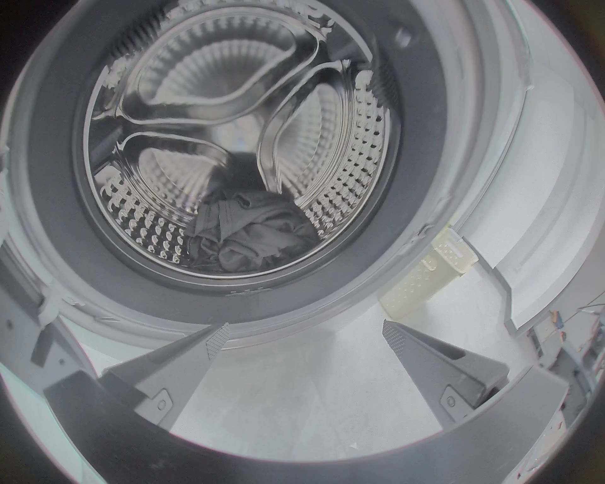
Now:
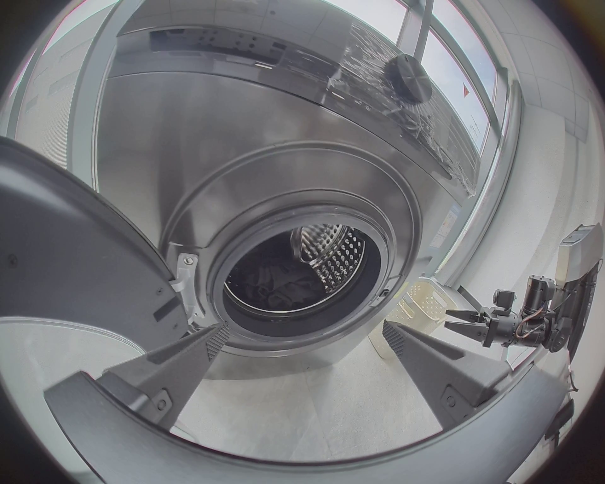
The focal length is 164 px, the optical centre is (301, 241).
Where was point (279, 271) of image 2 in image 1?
[233, 206]
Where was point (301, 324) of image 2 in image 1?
[279, 295]
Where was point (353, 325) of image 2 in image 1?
[367, 288]
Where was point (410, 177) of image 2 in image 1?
out of view
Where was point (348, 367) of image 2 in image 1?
[353, 333]
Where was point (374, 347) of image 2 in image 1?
[382, 306]
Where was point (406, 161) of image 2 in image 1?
out of view
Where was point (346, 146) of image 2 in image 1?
out of view
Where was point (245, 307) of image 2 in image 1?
[175, 274]
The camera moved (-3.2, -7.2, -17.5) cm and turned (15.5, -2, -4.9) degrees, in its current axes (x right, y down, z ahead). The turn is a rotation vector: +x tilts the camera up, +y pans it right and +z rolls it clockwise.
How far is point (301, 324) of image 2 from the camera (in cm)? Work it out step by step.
Match in image 1: (279, 295)
Lens distortion: small
Corrected for the turn = (279, 295) rotated by (-15.5, 2, 4.9) degrees = (275, 348)
Parallax in x = 275 - 301 = -26 px
Pixels from centre = 275 - 301 = -26 px
Depth = (focal length * move right - pixels from centre * move ahead) / parallax = (164 * (-3.2) - (-26) * (-17.5)) / (-26) = (-524.8 - 455) / (-26) = -979.8 / (-26) = 37.7 cm
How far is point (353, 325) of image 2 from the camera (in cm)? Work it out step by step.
Match in image 1: (367, 288)
Lens distortion: too large to triangulate
Estimated depth ≈ 38.8 cm
